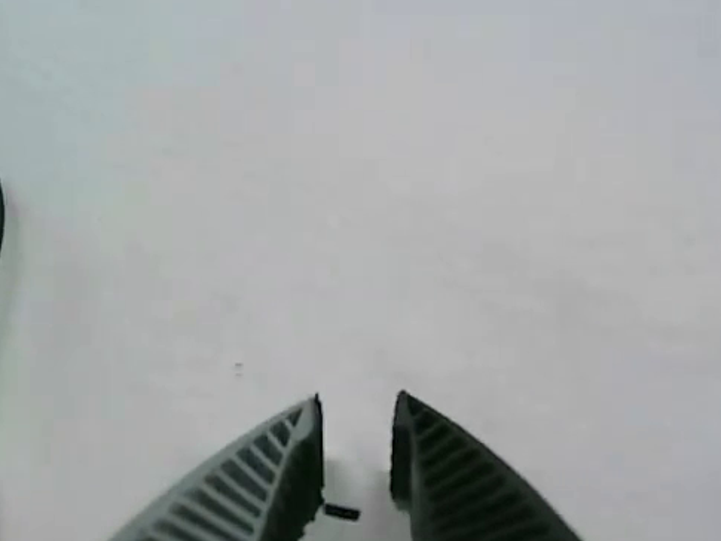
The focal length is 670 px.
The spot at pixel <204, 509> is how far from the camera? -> The z-distance from the camera to the spot at pixel <204, 509> is 0.09m.
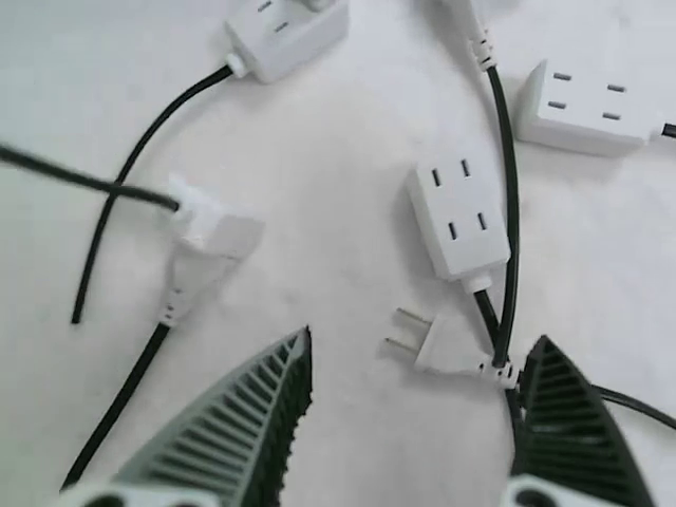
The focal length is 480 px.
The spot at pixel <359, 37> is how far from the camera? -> The z-distance from the camera to the spot at pixel <359, 37> is 0.18m.
